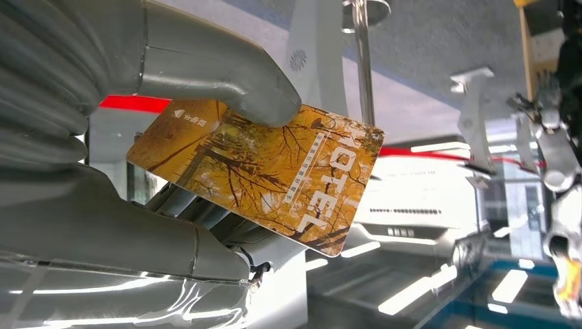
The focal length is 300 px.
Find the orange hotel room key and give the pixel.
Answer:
(265, 173)

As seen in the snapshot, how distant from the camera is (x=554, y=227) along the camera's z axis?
1.258 m
